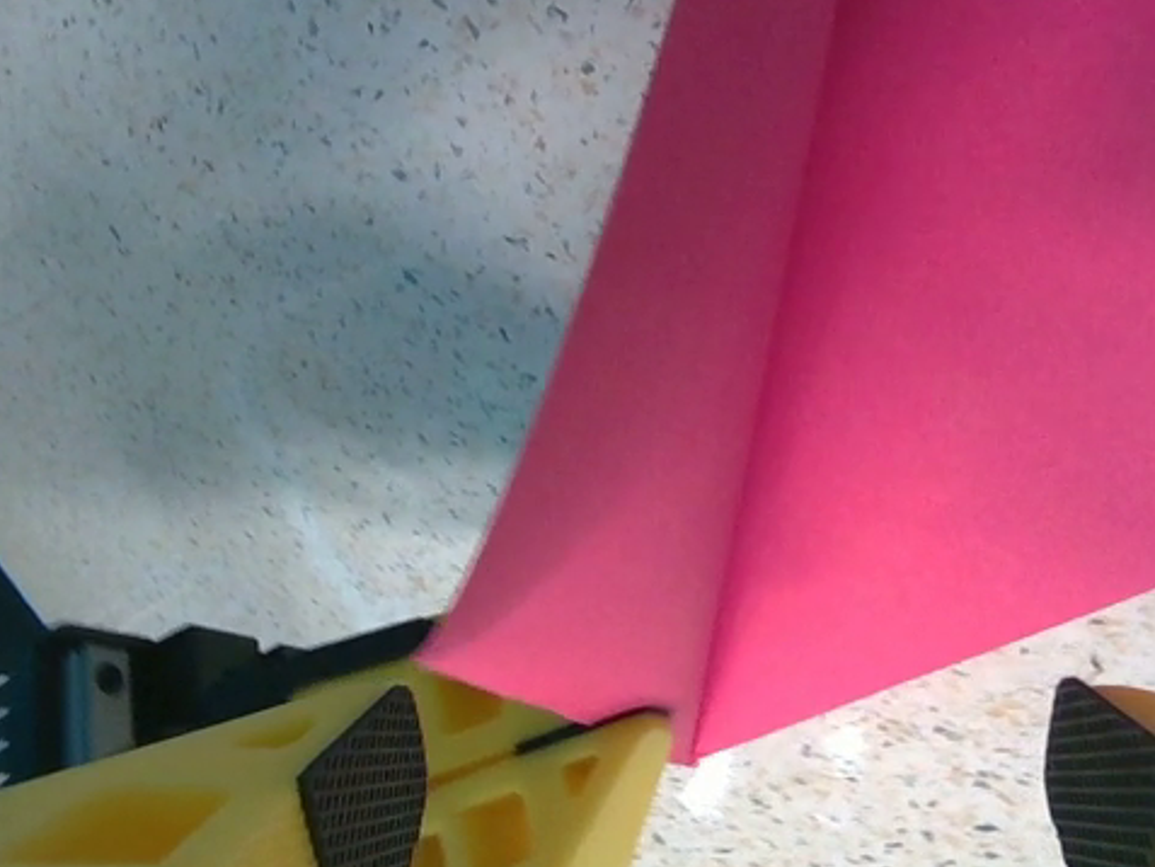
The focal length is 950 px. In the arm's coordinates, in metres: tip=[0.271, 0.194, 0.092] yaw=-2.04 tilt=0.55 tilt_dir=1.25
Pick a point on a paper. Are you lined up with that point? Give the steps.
Paper: pixel (964, 383)
Spot straight below the gripper: (988, 376)
Error right in the picture ≈ -0.003 m
Error up in the picture ≈ -0.003 m
Picture right, in the arm's axes = (cos(yaw), sin(yaw)) = (cos(-2.04), sin(-2.04)) = (-0.452, -0.892)
Picture up, in the arm's axes = (-sin(yaw), cos(yaw)) = (0.892, -0.452)
Move = error right · picture right + error up · picture up = -0.003 · (-0.452, -0.892) + (-0.003) · (0.892, -0.452) = (-0.001, 0.004) m
New position = tip + move = (0.271, 0.194) + (-0.001, 0.004) = (0.270, 0.198) m
Length of the move = √((-0.001)² + 0.004²) = 0.004 m
Lined up (within 0.02 m)? 0.004 < 0.02, so yes
